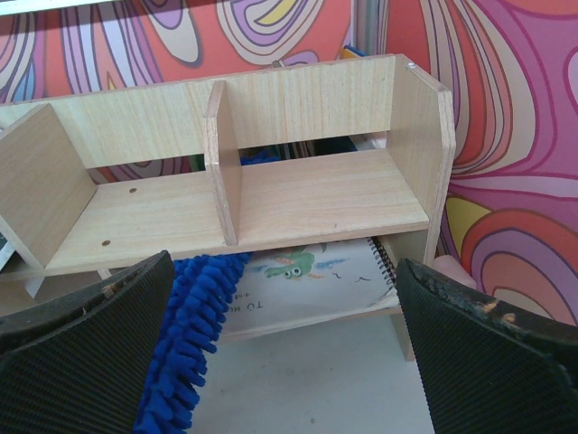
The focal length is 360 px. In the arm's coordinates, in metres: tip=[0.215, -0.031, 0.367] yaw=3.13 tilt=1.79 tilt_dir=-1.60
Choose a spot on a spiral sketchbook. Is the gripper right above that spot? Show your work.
Spiral sketchbook: at (295, 287)
Going straight down, the gripper lands at: (305, 396)
Error right in the picture: about -0.015 m
Error up in the picture: about 0.186 m
Picture right, in the arm's axes = (cos(yaw), sin(yaw)) = (cos(3.13), sin(3.13)) = (-1.000, 0.012)
Picture up, in the arm's axes = (-sin(yaw), cos(yaw)) = (-0.012, -1.000)
Move = error right * picture right + error up * picture up = -0.015 * (-1.000, 0.012) + 0.186 * (-0.012, -1.000) = (0.013, -0.186) m
Goal = tip + move = (0.215, -0.031) + (0.013, -0.186) = (0.228, -0.217) m
Length of the move = sqrt(0.013^2 + (-0.186)^2) = 0.186 m
Lined up (within 0.02 m)? 0.186 >= 0.02, so no
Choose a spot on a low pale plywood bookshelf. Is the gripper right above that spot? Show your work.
Low pale plywood bookshelf: at (67, 225)
Going straight down, the gripper lands at: (305, 396)
Error right in the picture: about -0.246 m
Error up in the picture: about 0.185 m
Picture right, in the arm's axes = (cos(yaw), sin(yaw)) = (cos(3.13), sin(3.13)) = (-1.000, 0.012)
Picture up, in the arm's axes = (-sin(yaw), cos(yaw)) = (-0.012, -1.000)
Move = error right * picture right + error up * picture up = -0.246 * (-1.000, 0.012) + 0.185 * (-0.012, -1.000) = (0.244, -0.188) m
Goal = tip + move = (0.215, -0.031) + (0.244, -0.188) = (0.459, -0.219) m
Length of the move = sqrt(0.244^2 + (-0.188)^2) = 0.308 m
Lined up (within 0.02 m)? 0.308 >= 0.02, so no
